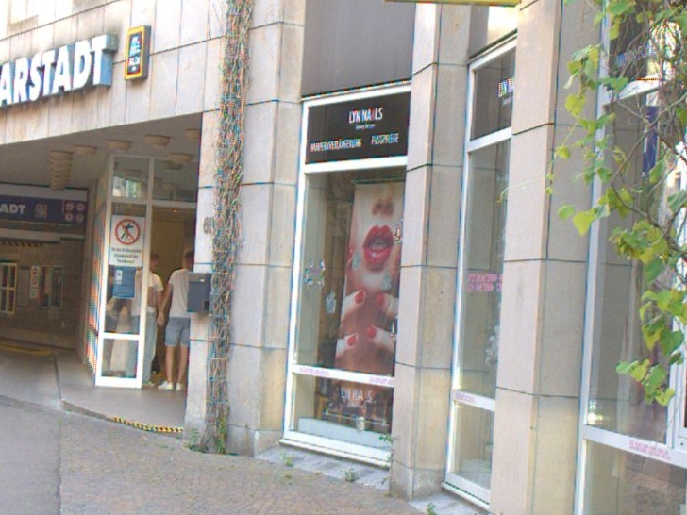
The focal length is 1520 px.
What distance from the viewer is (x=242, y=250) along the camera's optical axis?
14823 millimetres

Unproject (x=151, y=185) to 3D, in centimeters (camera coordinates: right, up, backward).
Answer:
(-267, 95, -2105)

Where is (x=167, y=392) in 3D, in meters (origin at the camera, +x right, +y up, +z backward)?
(-2.36, -1.72, -20.28)

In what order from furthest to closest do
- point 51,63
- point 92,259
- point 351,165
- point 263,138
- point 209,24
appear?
point 92,259 → point 51,63 → point 209,24 → point 263,138 → point 351,165

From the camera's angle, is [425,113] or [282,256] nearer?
[425,113]

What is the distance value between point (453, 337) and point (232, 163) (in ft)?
12.8

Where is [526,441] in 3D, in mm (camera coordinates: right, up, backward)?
(1070, -1030, -9004)

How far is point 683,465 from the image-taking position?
7856mm

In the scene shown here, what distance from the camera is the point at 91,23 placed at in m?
18.4

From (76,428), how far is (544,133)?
8615 millimetres

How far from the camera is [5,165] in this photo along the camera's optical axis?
78.9 feet

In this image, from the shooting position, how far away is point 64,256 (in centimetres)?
3190

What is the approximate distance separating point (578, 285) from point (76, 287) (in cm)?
2343

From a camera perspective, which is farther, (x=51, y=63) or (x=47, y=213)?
(x=47, y=213)

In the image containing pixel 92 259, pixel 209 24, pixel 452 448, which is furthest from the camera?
pixel 92 259

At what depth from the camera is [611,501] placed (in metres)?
8.88

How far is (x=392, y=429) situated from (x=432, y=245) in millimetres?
2472

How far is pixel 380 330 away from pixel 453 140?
89.8 inches

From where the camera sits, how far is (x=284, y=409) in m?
14.5

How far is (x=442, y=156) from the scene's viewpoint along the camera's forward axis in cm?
1182

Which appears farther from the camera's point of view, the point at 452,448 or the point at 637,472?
the point at 452,448

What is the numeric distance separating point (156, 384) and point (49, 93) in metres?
4.58

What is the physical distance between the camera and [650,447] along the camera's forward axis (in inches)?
309
